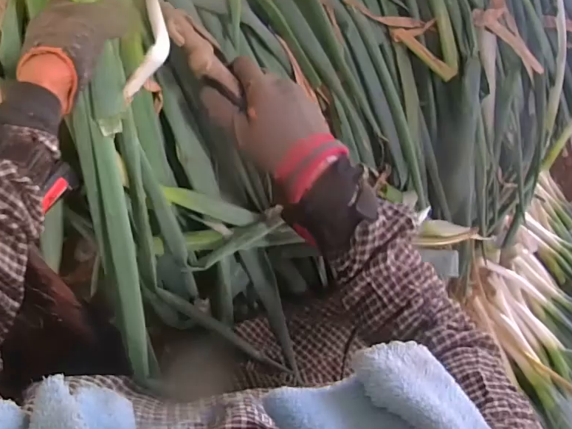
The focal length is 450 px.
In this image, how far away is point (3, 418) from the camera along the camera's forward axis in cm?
18.4

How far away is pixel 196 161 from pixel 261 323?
205 mm

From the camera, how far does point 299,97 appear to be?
1.349ft

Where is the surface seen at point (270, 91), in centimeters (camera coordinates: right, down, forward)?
(-1.1, -10.7, 39.3)

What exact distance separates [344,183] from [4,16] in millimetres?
428

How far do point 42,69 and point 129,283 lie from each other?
18.2cm

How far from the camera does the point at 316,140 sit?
0.396 meters

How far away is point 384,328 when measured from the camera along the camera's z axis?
0.405 meters

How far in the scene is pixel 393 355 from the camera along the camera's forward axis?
25.8cm

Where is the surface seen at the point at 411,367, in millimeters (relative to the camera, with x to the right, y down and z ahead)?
(79, 88, 248)

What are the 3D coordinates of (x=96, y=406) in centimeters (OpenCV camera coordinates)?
(-9.8, 11.4, 23.0)

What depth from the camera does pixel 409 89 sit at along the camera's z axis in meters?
0.581

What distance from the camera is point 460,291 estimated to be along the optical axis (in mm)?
734

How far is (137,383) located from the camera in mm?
344

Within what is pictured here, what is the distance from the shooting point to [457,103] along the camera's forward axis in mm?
598

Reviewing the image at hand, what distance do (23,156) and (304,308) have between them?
15.20 inches
